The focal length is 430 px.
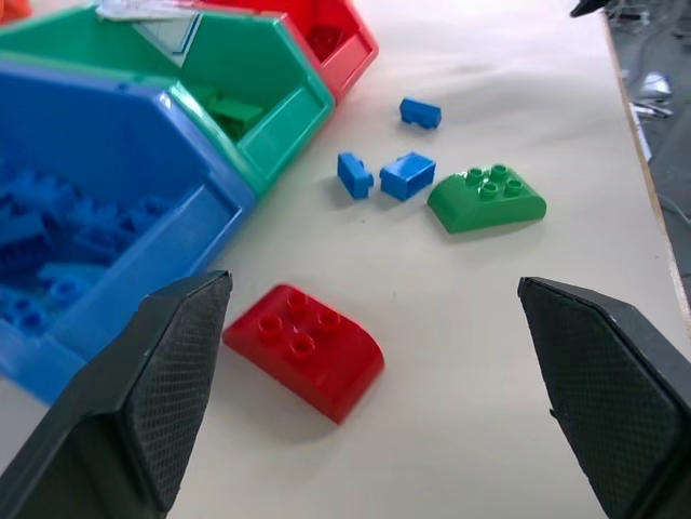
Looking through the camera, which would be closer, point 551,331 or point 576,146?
point 551,331

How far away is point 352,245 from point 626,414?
15.9 cm

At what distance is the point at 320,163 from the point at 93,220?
5.26 inches

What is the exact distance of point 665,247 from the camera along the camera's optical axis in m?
0.210

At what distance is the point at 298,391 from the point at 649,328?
0.111 metres

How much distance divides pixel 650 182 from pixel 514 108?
4.58 inches

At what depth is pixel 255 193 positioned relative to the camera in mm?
189

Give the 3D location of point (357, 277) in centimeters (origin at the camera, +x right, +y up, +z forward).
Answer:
(0.6, -0.7, 19.8)

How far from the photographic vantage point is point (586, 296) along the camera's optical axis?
3.15 inches

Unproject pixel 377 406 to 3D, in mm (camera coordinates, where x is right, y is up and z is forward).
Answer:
(12, -51, 151)

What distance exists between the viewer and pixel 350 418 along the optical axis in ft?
0.485

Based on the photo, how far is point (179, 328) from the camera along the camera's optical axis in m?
0.072

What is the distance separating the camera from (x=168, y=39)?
269 millimetres

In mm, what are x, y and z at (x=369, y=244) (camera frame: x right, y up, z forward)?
(13, 9, 216)

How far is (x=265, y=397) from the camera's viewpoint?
6.04 inches

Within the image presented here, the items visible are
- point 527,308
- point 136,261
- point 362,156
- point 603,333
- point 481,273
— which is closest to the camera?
point 603,333

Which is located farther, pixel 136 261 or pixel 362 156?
pixel 362 156

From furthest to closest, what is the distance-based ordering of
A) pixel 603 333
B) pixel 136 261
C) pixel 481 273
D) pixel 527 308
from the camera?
pixel 481 273 → pixel 136 261 → pixel 527 308 → pixel 603 333

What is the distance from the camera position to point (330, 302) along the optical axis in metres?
0.186

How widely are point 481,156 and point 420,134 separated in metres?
0.047

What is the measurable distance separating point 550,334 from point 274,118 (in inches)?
6.99

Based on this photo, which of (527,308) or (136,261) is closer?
(527,308)

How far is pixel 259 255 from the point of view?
208mm
